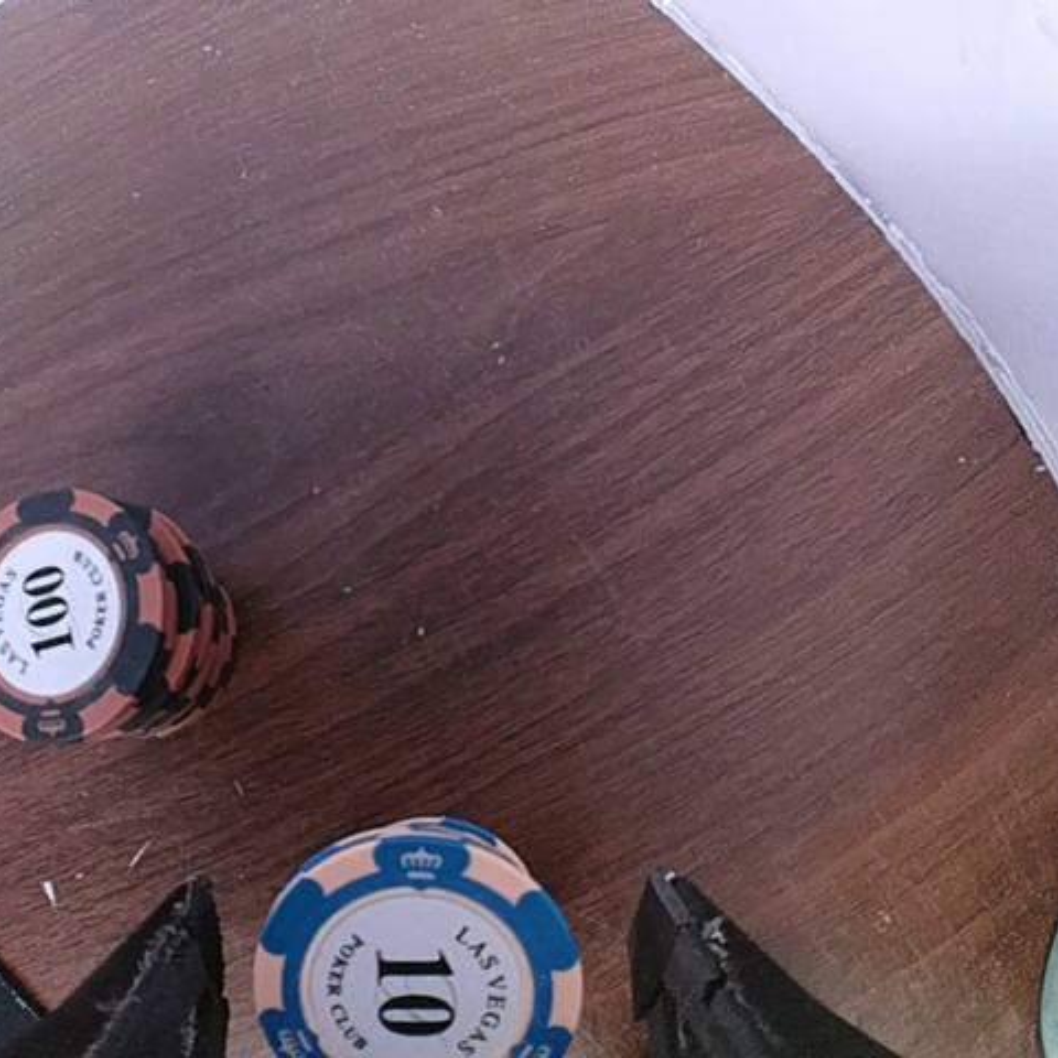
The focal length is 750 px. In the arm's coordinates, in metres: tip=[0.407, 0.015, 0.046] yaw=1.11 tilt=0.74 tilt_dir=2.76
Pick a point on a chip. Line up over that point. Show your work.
Chip: at (406, 946)
Going straight down, the gripper lands at: (433, 924)
Offset right in the image: about -0.001 m
Offset up in the image: about 0.000 m
Image right, in the arm's axes = (cos(yaw), sin(yaw)) = (cos(1.11), sin(1.11)) = (0.445, 0.896)
Image up, in the arm's axes = (-sin(yaw), cos(yaw)) = (-0.896, 0.445)
Move = offset right * image right + offset up * image up = -0.001 * (0.445, 0.896) + 0.000 * (-0.896, 0.445) = (0.000, -0.001) m
Target = tip + move = (0.407, 0.015) + (0.000, -0.001) = (0.407, 0.014) m
Distance to move = sqrt(0.000^2 + (-0.001)^2) = 0.001 m
Lined up already (within 0.02 m)? 0.001 < 0.02, so yes
